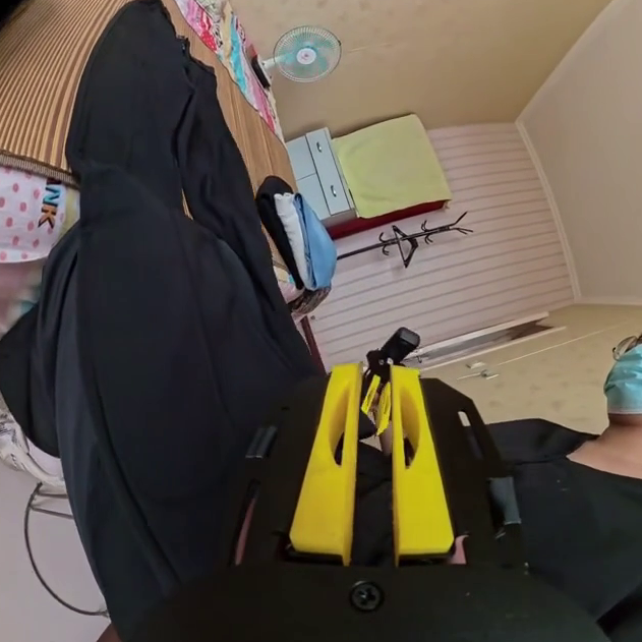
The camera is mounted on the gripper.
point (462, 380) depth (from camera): 1395 millimeters
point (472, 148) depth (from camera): 2479 millimeters
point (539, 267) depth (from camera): 2425 millimeters
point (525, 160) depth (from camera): 2382 millimeters
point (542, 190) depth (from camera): 2365 millimeters
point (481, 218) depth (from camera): 2518 millimeters
